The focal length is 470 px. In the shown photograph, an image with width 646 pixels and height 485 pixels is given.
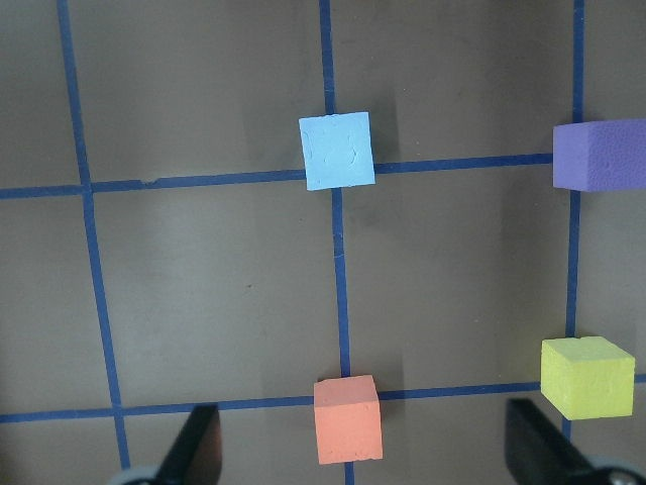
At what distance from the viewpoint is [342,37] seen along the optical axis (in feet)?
1.436

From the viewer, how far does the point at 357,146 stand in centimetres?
39.7

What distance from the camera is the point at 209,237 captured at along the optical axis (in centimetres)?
46.8

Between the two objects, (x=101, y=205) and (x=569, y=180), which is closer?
(x=569, y=180)

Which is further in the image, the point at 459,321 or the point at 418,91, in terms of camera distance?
the point at 459,321

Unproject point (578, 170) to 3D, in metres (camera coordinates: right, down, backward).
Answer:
(0.221, -0.063, -0.408)

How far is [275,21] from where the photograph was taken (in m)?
0.435

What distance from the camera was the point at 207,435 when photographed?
12.9 cm

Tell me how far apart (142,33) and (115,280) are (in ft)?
0.785

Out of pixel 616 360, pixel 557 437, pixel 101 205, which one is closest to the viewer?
pixel 557 437

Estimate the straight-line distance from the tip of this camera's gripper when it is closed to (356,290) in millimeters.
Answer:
320

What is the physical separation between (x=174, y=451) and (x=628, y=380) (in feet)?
1.472

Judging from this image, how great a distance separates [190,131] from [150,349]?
0.226m

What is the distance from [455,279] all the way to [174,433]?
1.120 feet

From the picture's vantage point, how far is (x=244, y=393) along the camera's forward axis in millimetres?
498

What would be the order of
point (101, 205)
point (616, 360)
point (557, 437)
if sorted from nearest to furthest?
1. point (557, 437)
2. point (616, 360)
3. point (101, 205)

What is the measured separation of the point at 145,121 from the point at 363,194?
0.221 m

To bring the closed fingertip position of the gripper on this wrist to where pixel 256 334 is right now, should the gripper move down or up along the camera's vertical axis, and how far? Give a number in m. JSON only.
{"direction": "down", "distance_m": 0.038}

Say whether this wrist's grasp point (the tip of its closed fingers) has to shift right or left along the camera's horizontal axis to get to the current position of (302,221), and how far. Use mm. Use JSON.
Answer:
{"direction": "left", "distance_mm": 34}

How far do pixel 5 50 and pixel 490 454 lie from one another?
2.087 ft

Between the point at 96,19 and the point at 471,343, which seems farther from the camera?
the point at 471,343

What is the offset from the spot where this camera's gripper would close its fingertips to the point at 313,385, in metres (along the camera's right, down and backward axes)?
(-0.024, 0.093, -0.337)

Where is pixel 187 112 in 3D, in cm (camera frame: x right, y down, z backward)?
(-13.1, -12.4, -44.8)

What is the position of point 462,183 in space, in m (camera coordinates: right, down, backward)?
(0.135, -0.058, -0.462)

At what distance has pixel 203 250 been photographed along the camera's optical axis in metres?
0.470

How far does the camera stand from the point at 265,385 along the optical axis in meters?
0.496

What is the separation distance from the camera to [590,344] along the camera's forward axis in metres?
0.465
